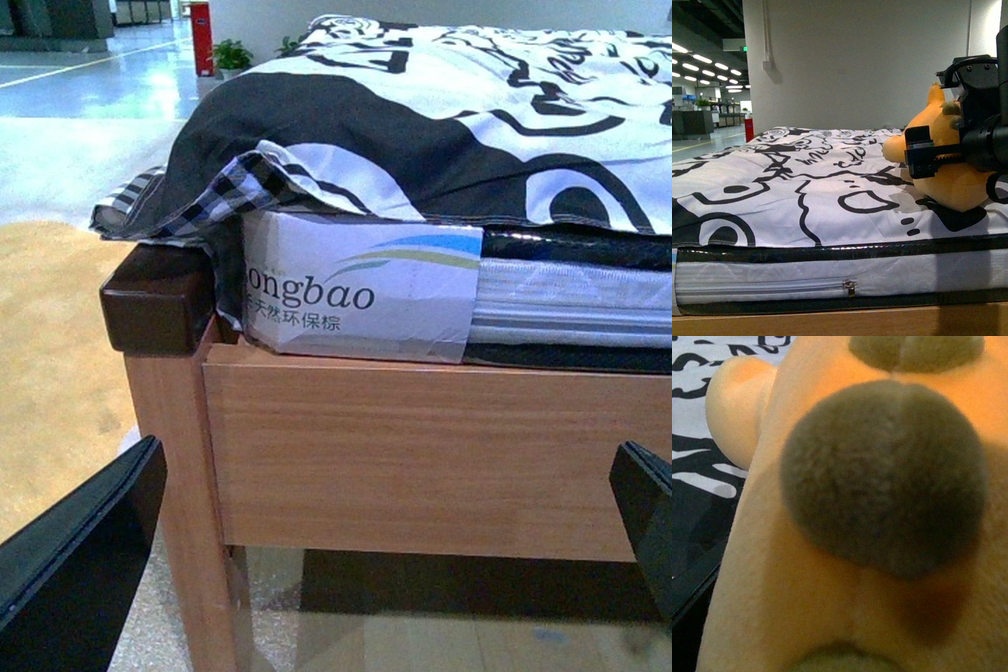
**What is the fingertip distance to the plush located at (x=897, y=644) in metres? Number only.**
0.043

